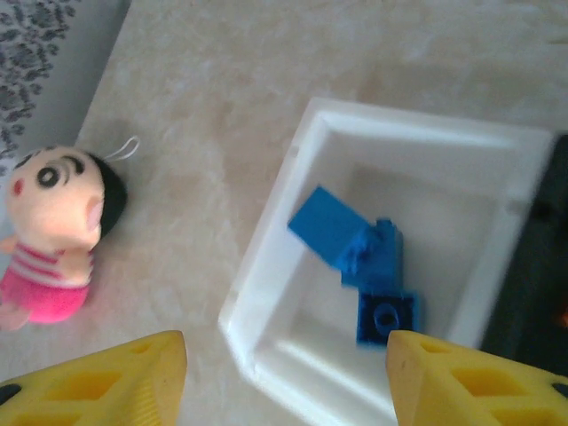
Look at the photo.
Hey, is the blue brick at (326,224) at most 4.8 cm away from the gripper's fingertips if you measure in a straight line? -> no
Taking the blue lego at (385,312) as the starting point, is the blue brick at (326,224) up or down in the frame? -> up
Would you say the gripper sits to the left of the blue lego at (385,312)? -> yes
